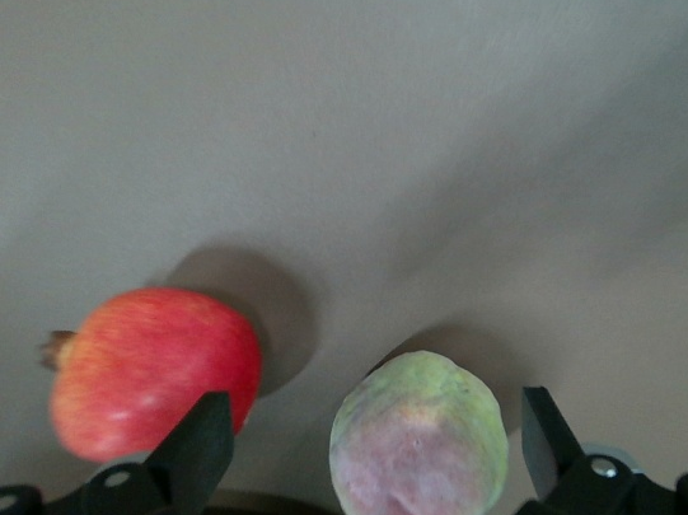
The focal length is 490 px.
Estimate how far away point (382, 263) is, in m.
0.231
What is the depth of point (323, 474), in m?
0.252
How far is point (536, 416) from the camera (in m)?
0.131
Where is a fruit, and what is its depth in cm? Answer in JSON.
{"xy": [420, 445], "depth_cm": 17.4}
